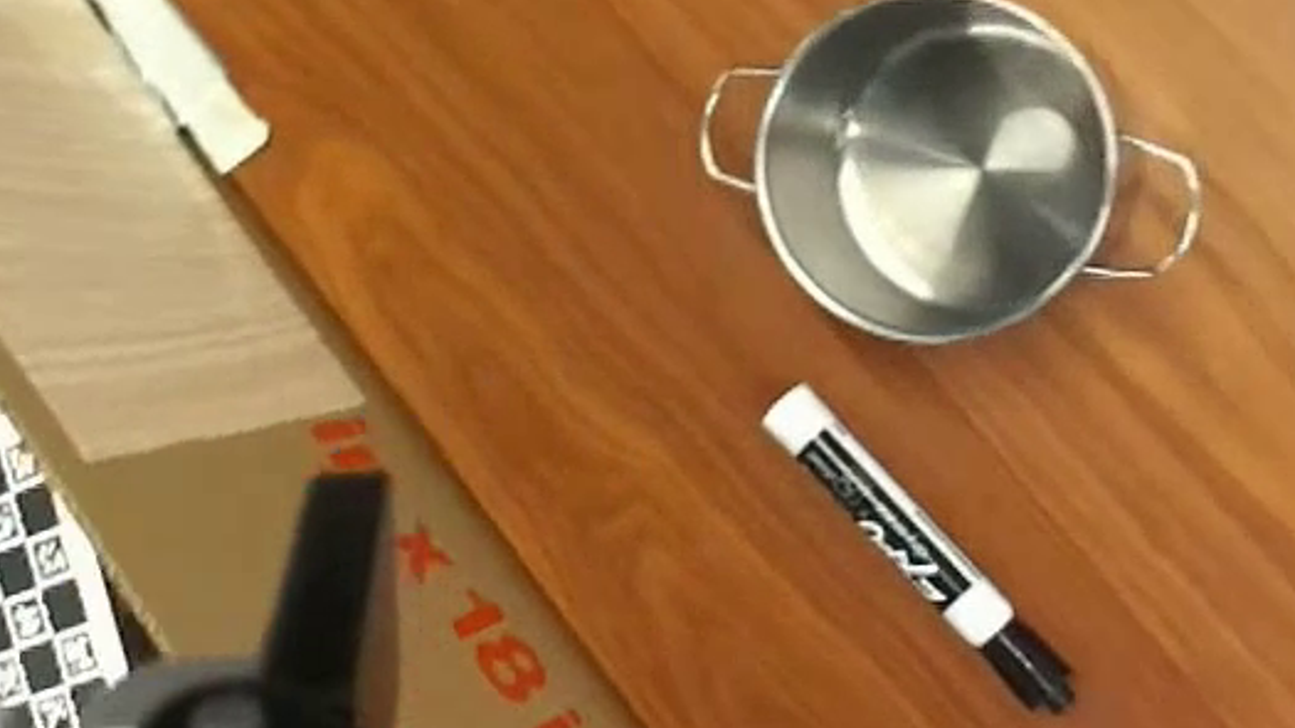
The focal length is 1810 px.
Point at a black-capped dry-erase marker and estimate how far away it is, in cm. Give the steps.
Pixel: (918, 546)
Opposite edges: (777, 399), (1067, 708)
Span in pixels = √((1067 − 777)² + (708 − 399)²) = 424 px
Physical span ≈ 12.7 cm
Depth = focal length × physical span ÷ span in pixels = 1810 × 12.7 ÷ 424 = 54.2 cm
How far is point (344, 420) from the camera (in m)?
0.636
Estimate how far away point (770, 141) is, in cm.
52.1
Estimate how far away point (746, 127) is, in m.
0.587
